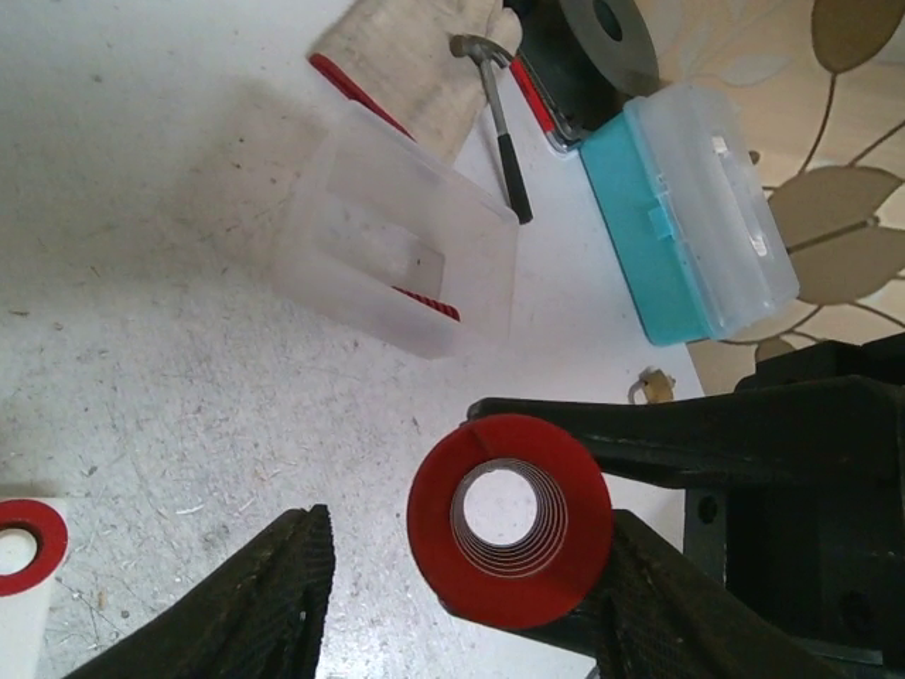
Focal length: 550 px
### How long is the teal case at x=693, y=212, measured along its longest visible side? Tell me briefly.
Roughly 257 millimeters at its longest.

### Distance of the hammer at x=495, y=113 from the lens? Tell me briefly.
The camera is 497 millimeters from the hammer at x=495, y=113.

### Can you estimate how wide the teal case at x=693, y=212 actually is? Tell me briefly.
It measures about 174 millimeters.

### Estimate the distance between the camera and the spring at x=509, y=521. Tell me briefly.
Close to 412 millimeters.

### Next, the distance between the spring at x=509, y=521 and the teal case at x=693, y=212. Tell me briefly.
357 millimeters or so.

